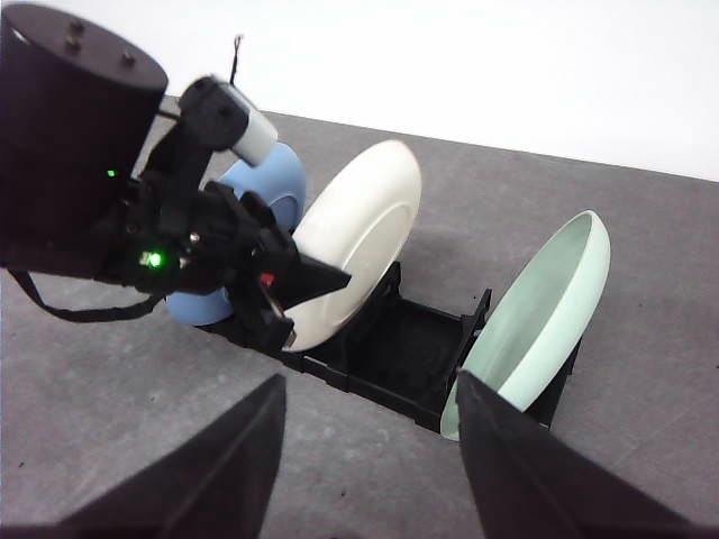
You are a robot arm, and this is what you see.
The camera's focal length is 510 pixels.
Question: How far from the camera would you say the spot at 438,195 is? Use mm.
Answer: 671 millimetres

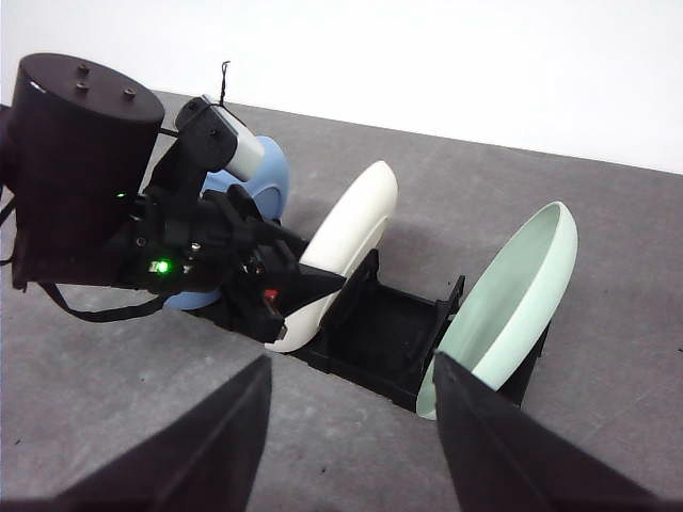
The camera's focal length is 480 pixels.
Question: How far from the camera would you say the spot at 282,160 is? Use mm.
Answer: 490 millimetres

